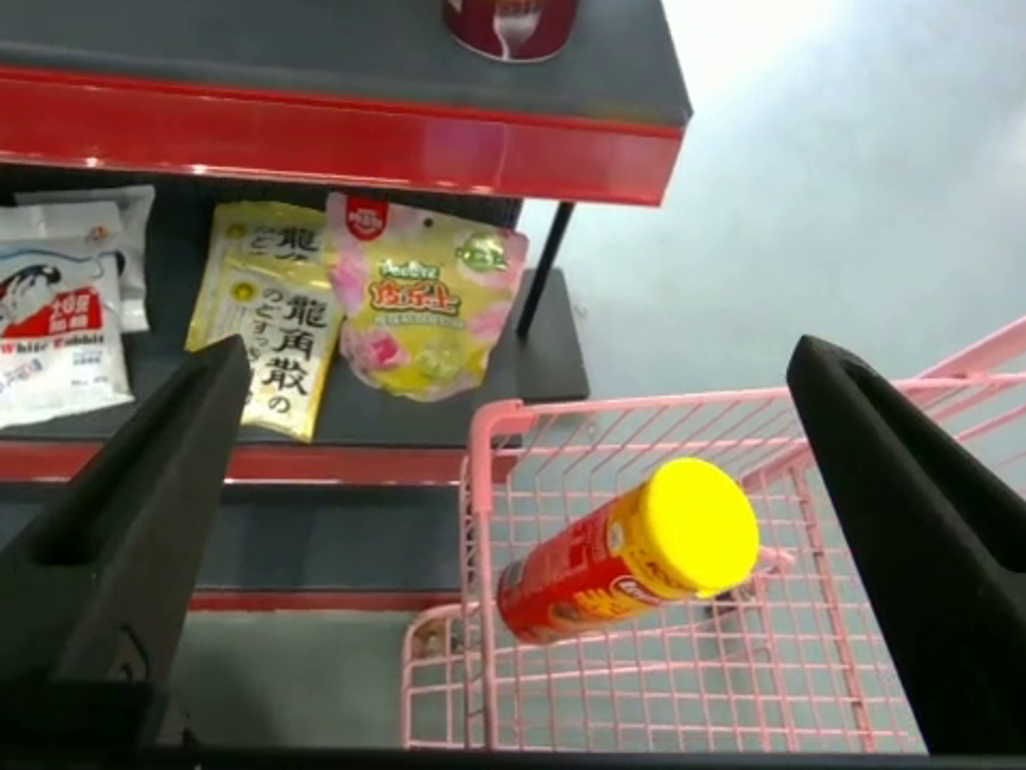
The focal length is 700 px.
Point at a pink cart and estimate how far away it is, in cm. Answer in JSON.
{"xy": [732, 702], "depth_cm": 106.8}
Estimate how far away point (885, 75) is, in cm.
204.4
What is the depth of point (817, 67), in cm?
201.3
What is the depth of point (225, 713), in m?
1.032
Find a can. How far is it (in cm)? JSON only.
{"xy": [661, 548], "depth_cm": 34.9}
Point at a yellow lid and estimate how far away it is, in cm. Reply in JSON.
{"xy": [700, 510], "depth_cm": 36.4}
